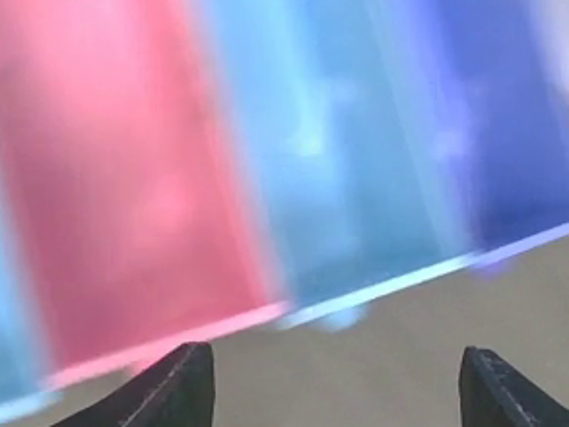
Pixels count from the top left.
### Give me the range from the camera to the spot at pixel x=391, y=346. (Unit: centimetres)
34.7

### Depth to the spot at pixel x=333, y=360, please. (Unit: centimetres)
33.6

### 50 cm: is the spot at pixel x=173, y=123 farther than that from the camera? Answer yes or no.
no

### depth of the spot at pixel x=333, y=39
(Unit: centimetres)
33.5

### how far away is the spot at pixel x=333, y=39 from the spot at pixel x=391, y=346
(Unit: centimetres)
14.0

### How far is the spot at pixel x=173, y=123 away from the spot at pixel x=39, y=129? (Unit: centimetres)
5.0

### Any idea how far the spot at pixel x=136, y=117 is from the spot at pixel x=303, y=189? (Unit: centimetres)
7.8

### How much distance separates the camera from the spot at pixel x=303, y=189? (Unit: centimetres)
34.2

